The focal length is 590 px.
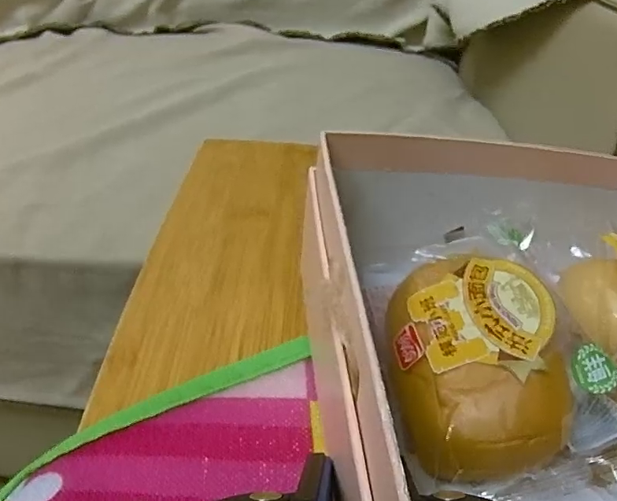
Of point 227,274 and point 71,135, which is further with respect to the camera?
point 71,135

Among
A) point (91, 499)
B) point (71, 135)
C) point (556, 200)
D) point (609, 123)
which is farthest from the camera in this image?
point (71, 135)

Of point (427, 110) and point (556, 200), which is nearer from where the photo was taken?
point (556, 200)

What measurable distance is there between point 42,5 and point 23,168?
1.890ft

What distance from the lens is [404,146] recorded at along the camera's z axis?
23.3 cm

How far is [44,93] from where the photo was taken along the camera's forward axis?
662 millimetres

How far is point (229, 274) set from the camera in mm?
265

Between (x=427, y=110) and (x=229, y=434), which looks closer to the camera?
(x=229, y=434)

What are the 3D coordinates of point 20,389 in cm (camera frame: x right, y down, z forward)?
(-27.8, 12.5, 50.8)

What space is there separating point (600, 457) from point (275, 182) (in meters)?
0.233

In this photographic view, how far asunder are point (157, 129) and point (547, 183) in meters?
0.431

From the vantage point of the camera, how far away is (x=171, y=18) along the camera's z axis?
0.934 metres

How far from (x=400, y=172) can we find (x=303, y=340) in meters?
0.078

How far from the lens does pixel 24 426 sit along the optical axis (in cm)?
54.0

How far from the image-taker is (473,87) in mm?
746

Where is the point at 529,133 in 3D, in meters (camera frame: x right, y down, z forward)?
(0.220, -0.123, 0.563)

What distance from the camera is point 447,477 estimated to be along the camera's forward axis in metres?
0.168

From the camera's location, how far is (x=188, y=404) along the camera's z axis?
189mm

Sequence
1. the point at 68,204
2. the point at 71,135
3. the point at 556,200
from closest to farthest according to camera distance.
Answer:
the point at 556,200
the point at 68,204
the point at 71,135

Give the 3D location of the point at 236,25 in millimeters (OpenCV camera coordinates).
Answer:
(-123, -377, 934)

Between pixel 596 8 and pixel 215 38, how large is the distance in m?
0.596

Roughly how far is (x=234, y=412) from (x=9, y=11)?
102.8 cm

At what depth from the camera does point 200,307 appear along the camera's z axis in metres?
0.245
